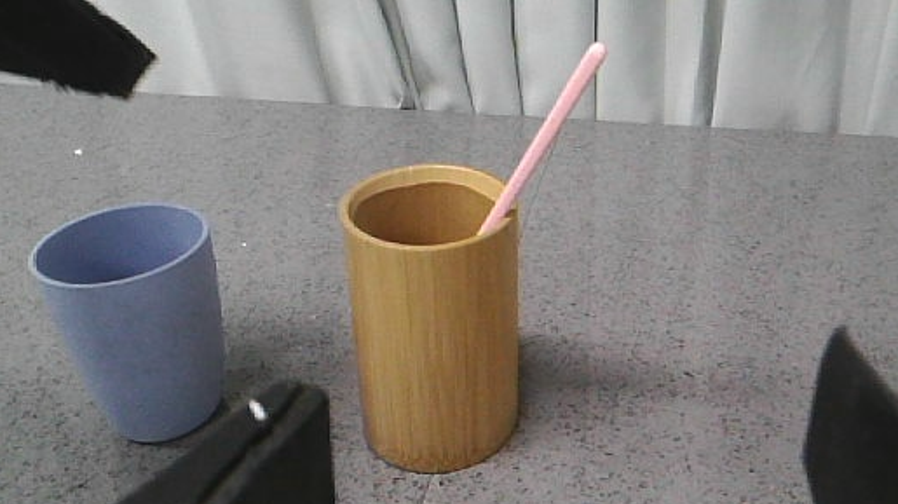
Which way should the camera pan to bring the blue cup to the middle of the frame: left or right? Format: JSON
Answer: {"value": "left"}
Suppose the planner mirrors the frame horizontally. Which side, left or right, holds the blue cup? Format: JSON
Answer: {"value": "right"}
